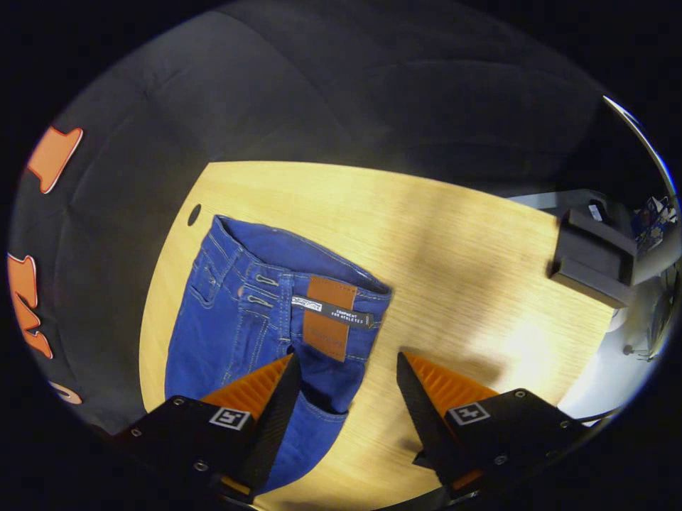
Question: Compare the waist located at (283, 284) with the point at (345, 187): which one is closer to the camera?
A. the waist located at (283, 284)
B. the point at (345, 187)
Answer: A

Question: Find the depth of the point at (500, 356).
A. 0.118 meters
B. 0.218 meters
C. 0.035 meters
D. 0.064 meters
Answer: A

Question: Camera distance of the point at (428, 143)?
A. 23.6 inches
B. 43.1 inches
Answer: A

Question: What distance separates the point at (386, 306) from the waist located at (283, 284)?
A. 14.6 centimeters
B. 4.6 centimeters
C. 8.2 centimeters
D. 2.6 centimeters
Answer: C

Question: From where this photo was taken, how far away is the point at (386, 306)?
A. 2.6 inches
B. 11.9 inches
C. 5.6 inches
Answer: C

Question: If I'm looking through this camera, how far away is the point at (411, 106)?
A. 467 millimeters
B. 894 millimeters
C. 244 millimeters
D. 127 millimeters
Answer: A

